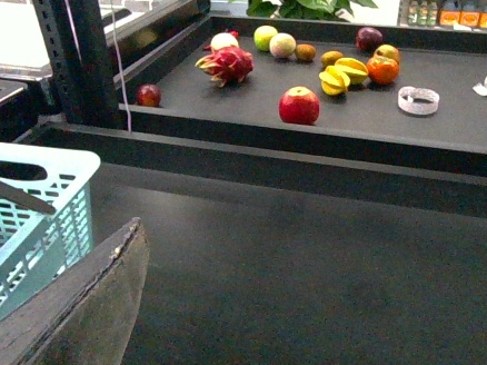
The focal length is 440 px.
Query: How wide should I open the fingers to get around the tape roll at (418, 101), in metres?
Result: 0.099 m
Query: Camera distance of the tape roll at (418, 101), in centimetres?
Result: 115.5 cm
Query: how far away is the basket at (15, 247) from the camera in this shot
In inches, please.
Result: 17.7 in
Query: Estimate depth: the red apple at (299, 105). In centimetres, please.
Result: 104.5 cm
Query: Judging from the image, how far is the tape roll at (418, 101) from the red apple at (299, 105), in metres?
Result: 0.333 m
